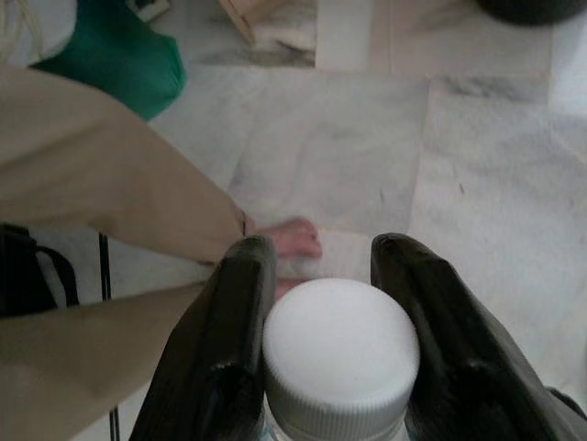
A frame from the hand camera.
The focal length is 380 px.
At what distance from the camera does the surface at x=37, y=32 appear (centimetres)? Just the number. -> 64.7
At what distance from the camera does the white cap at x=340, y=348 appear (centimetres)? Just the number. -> 6.4
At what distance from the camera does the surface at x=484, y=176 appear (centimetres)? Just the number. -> 65.1
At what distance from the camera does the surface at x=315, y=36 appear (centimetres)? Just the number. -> 79.3
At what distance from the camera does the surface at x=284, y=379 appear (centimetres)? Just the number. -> 6.1
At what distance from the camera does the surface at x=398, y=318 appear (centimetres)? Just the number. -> 6.8
